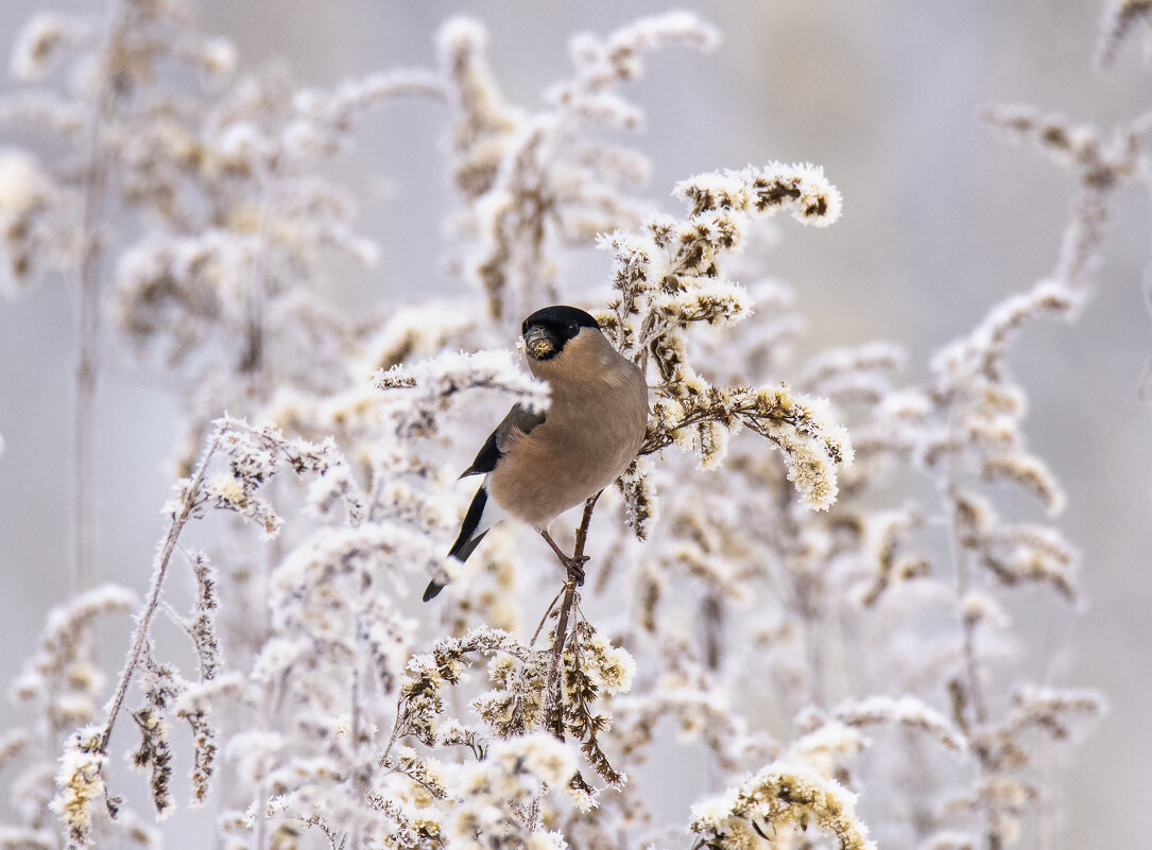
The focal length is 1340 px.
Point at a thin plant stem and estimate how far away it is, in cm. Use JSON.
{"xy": [154, 590], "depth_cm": 60.8}
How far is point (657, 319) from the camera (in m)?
0.697
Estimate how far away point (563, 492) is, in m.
0.701
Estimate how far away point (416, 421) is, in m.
0.547
